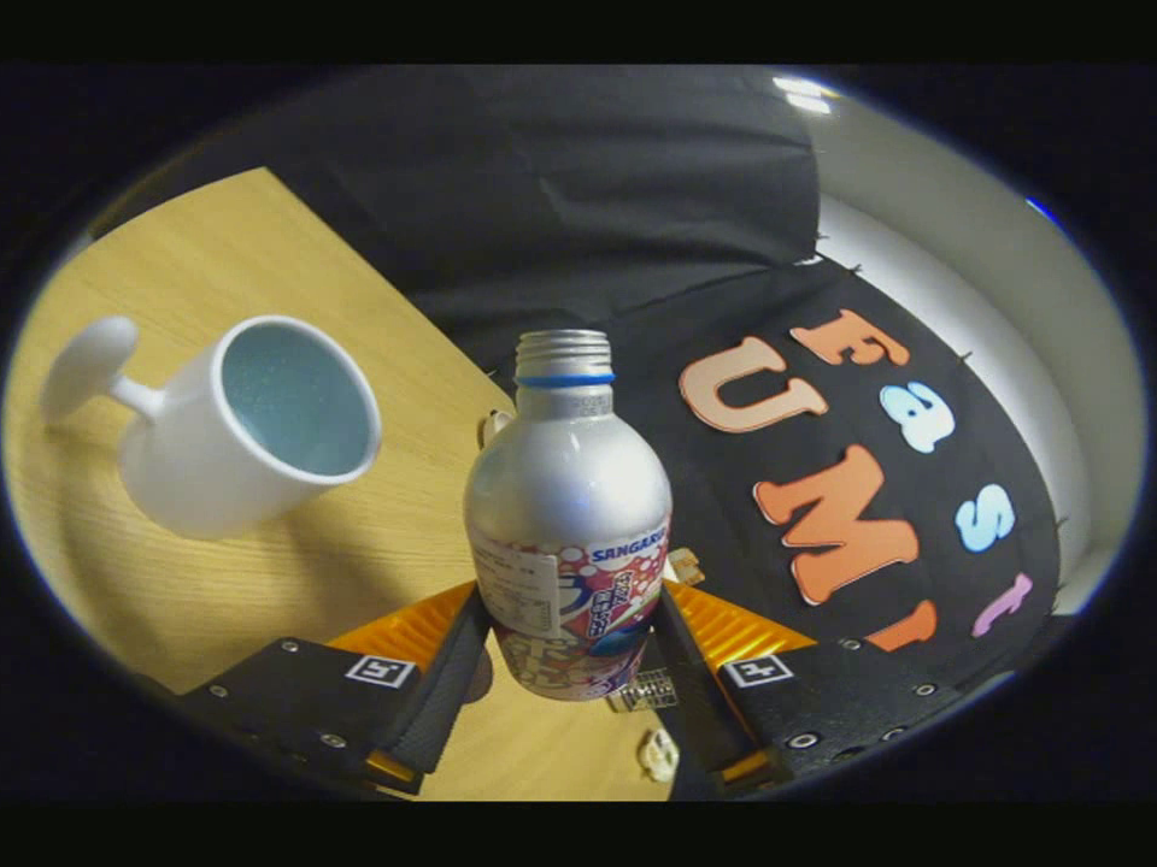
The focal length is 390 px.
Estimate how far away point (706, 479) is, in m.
0.83
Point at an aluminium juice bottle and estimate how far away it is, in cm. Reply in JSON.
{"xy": [569, 506], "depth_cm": 9.8}
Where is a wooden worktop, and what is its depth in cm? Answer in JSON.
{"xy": [262, 578], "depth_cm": 12.5}
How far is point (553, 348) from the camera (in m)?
0.10
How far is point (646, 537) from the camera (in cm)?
10.6
